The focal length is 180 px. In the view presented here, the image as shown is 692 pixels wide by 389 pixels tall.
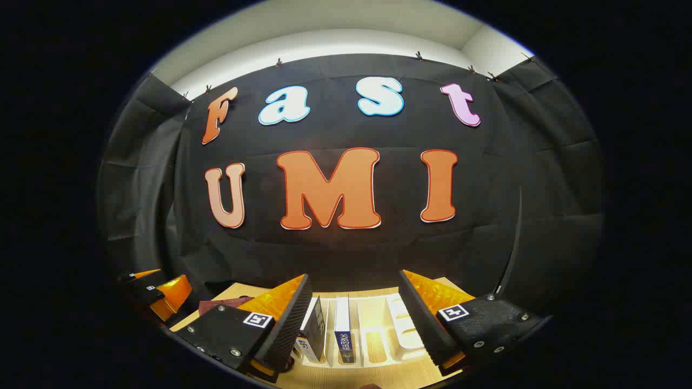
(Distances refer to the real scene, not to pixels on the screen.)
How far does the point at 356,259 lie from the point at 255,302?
57.2 centimetres

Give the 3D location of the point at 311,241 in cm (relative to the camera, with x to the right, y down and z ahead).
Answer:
(-12.7, 17.4, 59.7)

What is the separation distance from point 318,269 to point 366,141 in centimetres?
57.4

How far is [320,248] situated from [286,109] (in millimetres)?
597

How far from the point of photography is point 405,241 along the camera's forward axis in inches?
23.85

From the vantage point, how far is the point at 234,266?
606 mm

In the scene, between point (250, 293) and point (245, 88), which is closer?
point (245, 88)

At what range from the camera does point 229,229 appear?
0.58 m

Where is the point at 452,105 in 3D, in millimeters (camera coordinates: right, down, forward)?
(458, -463, 547)

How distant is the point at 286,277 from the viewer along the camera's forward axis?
0.65 m

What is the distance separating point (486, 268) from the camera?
2.069 ft

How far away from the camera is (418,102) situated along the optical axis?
54.1cm

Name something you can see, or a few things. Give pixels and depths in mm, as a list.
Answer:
- white bookshelf (402, 323): 299 mm

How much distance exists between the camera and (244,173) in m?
0.55

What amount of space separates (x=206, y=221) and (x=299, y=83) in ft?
2.49

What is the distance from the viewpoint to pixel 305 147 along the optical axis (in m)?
0.54
